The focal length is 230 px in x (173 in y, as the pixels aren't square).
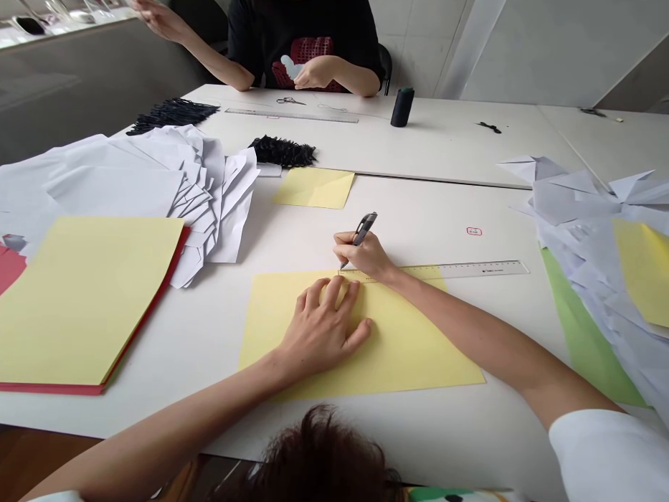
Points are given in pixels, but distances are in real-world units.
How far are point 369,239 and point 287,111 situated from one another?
2.314 ft

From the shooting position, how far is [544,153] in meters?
0.530

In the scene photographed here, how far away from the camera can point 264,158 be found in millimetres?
523

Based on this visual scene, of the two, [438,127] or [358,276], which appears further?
[438,127]

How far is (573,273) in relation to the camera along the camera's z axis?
13.56 inches

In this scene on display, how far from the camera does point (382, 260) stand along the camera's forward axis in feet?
1.019

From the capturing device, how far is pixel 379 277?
12.13 inches

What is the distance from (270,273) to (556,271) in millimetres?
473

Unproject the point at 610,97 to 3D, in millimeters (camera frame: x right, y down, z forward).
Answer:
(873, -646, 649)

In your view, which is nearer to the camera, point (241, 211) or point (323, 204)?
point (241, 211)

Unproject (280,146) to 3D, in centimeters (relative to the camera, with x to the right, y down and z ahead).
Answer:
(-12.6, -32.9, 54.5)

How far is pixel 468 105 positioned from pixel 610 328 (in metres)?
0.902

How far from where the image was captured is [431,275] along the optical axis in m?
0.355

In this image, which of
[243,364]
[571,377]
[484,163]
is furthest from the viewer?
[484,163]

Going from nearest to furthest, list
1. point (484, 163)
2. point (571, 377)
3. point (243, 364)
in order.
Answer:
1. point (571, 377)
2. point (243, 364)
3. point (484, 163)

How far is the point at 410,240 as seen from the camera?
1.308 feet

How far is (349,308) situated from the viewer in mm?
305

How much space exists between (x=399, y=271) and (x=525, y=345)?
0.563 ft

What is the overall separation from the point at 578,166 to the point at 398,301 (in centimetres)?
64.0

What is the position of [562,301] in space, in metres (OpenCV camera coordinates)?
(0.353, 0.103, 0.325)

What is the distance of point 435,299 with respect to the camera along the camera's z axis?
0.285 meters

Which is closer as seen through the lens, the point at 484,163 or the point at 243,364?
the point at 243,364

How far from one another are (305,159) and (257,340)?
493 mm
